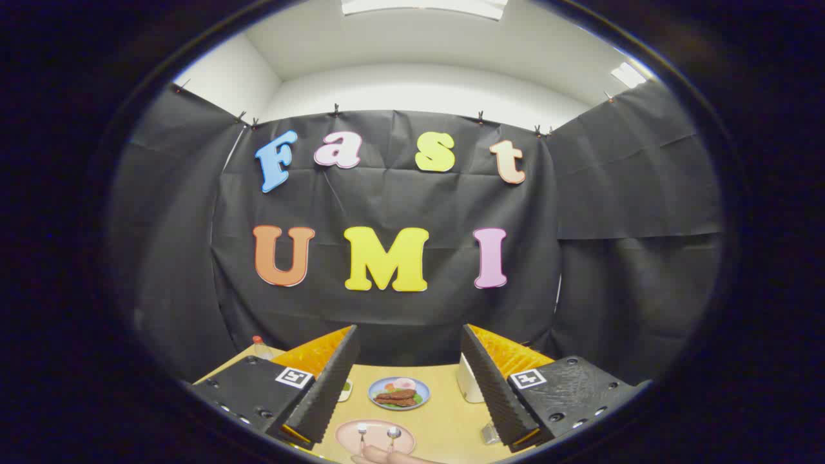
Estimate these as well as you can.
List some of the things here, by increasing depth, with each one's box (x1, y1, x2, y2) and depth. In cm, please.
orange letter: [253, 226, 315, 287]; 77.7 cm
blue letter: [255, 130, 298, 193]; 83.2 cm
yellow letter: [344, 227, 429, 292]; 86.9 cm
pink letter: [314, 131, 362, 169]; 90.1 cm
pink letter: [473, 228, 507, 289]; 92.3 cm
yellow letter: [415, 131, 455, 172]; 96.1 cm
black curtain: [213, 111, 559, 365]; 98.5 cm
orange letter: [489, 140, 526, 184]; 101.0 cm

